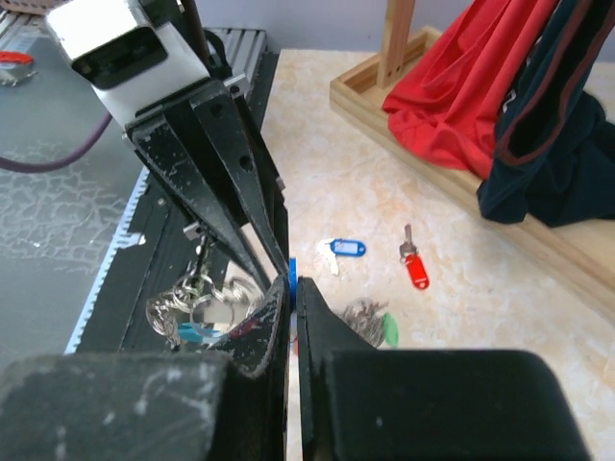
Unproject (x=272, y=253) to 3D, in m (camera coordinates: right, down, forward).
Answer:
(-0.020, 0.011, 0.211)

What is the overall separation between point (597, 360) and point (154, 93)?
0.518 m

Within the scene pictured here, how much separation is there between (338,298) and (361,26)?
0.564 m

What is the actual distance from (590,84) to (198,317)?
0.759 meters

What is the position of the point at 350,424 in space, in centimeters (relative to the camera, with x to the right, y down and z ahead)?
(0.4, 1.8, 3.5)

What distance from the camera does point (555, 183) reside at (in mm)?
473

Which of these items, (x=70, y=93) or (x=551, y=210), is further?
(x=70, y=93)

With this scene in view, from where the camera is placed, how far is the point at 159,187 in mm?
560

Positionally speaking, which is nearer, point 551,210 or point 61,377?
point 61,377

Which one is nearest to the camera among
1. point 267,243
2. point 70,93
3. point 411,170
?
point 267,243

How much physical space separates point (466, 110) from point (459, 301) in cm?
25.1

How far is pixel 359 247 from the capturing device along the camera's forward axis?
1.650ft

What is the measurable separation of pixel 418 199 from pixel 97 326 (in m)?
0.455

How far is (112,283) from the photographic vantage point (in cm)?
48.3

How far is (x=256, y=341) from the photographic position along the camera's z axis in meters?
0.087

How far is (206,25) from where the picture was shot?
2.517 ft

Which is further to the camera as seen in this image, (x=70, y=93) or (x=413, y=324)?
(x=70, y=93)

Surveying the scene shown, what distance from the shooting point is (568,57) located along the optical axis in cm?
28.9

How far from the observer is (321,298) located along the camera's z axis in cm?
11.9

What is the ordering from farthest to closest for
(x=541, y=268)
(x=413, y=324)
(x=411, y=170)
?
1. (x=411, y=170)
2. (x=541, y=268)
3. (x=413, y=324)

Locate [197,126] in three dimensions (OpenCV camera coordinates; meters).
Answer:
(-0.062, -0.061, 0.212)

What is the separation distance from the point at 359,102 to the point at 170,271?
0.371 metres

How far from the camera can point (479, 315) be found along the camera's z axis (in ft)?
1.491
